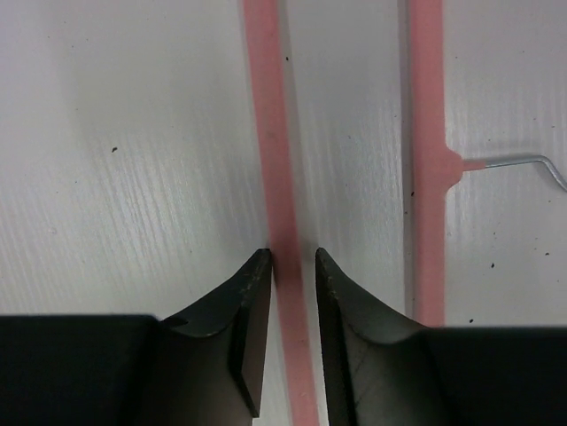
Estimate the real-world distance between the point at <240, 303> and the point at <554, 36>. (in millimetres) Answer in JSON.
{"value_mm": 148}
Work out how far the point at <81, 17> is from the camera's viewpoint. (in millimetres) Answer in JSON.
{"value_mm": 133}
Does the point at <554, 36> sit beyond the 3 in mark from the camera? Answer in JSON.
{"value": true}
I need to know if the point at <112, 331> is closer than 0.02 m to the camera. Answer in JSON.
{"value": false}
